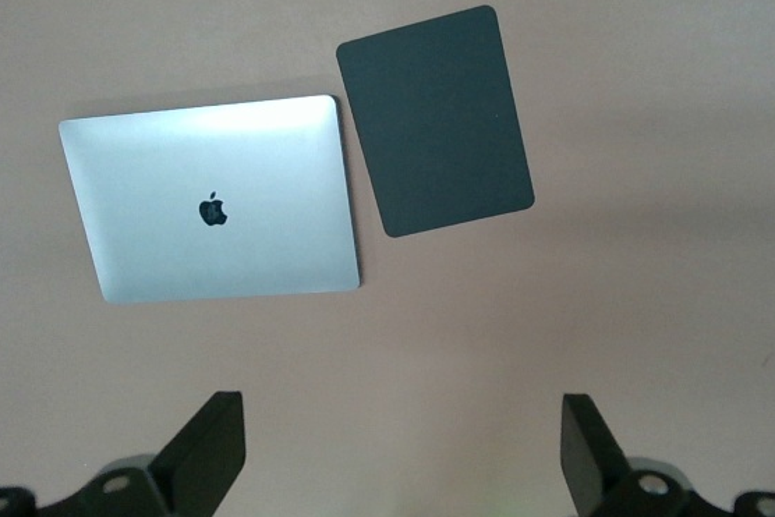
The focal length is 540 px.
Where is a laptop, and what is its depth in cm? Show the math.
Pixel: (219, 201)
Edges: (200, 108), (218, 297)
Size in the image = sqrt((218 - 200)^2 + (297 - 108)^2) = 190 px
True size: about 21.0 cm
Distance = focal length * true size / size in the image = 540 * 21.0 / 190 = 59.7 cm
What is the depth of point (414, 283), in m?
0.603
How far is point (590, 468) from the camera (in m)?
0.123
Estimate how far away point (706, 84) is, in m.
0.531
